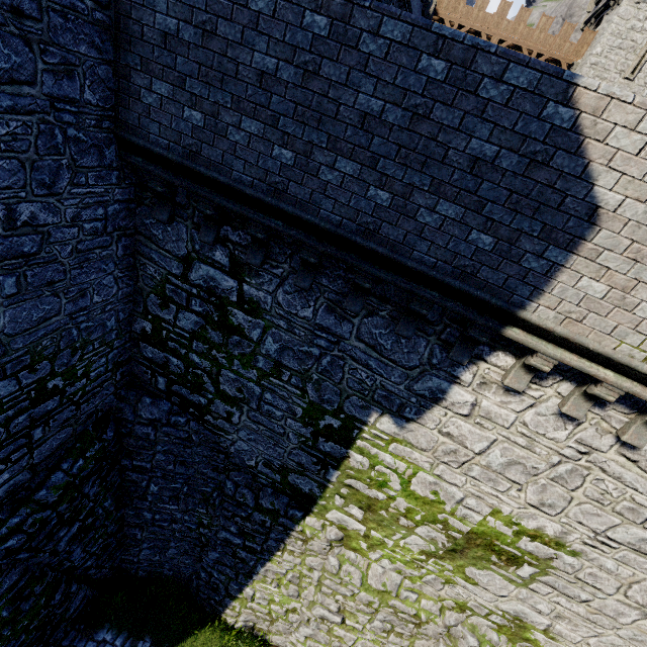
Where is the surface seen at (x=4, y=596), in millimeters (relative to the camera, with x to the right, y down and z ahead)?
(-6967, 5973, 7066)

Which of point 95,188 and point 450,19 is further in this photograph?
point 450,19

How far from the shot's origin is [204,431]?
8.75 m

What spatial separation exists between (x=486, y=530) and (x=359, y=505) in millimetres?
2897

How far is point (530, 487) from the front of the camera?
251 inches

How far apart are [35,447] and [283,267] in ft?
21.2

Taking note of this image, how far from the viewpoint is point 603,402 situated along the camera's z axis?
207 inches

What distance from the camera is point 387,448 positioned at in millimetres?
7078

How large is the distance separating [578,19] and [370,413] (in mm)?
73439

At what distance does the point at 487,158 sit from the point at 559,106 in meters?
0.80

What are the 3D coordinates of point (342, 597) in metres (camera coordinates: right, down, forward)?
(0.54, 7.93, 9.34)

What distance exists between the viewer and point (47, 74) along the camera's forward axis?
4137 mm

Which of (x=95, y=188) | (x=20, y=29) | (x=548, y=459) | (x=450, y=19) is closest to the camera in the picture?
(x=20, y=29)

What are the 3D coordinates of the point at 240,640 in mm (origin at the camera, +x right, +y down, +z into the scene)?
(-2691, 10225, 10438)

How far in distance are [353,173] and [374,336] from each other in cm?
282

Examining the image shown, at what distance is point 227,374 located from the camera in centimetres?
761

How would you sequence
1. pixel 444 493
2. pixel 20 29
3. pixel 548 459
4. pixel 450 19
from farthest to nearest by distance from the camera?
pixel 450 19 → pixel 444 493 → pixel 548 459 → pixel 20 29

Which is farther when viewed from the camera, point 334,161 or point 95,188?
point 95,188

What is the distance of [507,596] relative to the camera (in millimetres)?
7934

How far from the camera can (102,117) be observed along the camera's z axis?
198 inches

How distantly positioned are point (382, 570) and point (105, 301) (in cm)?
975

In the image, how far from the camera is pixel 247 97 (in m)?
4.48
